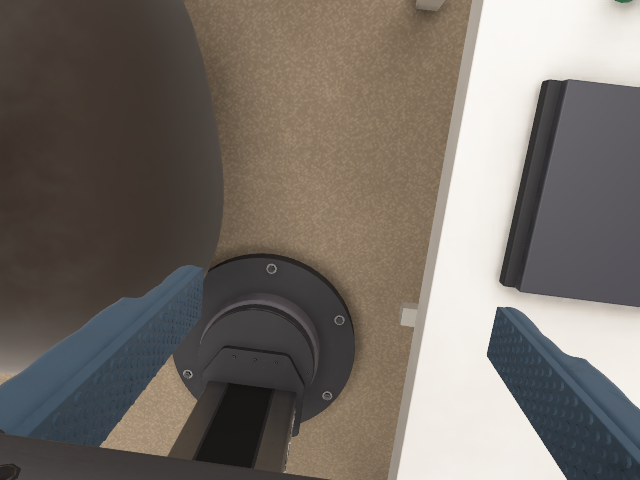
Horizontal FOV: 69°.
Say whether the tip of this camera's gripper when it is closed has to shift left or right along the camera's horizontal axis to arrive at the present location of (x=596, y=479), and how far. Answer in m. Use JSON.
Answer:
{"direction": "right", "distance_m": 0.059}

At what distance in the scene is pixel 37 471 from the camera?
0.220 feet

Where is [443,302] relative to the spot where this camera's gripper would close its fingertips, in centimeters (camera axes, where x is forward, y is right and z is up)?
(23.3, 10.6, -2.7)

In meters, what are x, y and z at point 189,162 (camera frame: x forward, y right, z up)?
(0.717, -0.203, 0.120)

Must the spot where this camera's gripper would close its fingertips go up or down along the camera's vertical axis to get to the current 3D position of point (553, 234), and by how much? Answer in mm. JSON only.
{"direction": "up", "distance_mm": 37}

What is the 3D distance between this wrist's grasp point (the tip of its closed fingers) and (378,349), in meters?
1.065

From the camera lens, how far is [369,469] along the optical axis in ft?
4.302

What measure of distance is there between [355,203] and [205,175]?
47.6cm

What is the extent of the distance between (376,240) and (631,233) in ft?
2.569

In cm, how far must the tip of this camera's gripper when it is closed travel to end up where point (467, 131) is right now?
26.2

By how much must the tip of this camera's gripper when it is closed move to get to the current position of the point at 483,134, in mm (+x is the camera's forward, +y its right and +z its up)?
(197, 131, 124)

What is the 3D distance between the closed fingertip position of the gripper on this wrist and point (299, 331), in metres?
0.893

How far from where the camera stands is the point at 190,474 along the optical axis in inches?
2.76

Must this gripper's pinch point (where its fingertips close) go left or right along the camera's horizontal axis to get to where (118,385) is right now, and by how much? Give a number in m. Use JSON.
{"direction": "left", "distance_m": 0.068}

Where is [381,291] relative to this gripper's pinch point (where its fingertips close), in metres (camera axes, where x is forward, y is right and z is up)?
(0.987, 0.147, -0.101)

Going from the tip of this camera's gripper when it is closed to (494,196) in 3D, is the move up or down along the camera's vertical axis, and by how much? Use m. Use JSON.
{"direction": "up", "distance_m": 0.071}

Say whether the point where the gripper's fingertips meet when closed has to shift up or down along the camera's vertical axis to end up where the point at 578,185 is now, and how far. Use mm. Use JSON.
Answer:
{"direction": "up", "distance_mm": 77}

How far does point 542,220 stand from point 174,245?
512 mm

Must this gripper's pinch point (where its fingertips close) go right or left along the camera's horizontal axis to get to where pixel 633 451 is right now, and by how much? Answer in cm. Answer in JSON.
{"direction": "right", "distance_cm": 6.2}

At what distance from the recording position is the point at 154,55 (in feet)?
2.210
